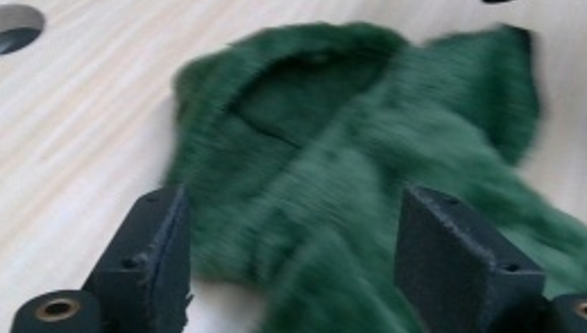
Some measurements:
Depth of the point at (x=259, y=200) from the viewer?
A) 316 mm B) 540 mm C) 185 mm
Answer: C
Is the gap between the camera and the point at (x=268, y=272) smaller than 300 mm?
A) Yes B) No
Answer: A
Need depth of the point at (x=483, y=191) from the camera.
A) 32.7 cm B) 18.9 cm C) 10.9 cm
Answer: B
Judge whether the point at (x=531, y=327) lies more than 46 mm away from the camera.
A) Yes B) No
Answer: A
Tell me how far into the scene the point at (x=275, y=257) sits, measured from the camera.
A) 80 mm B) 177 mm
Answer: B
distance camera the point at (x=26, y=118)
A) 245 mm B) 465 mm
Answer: A
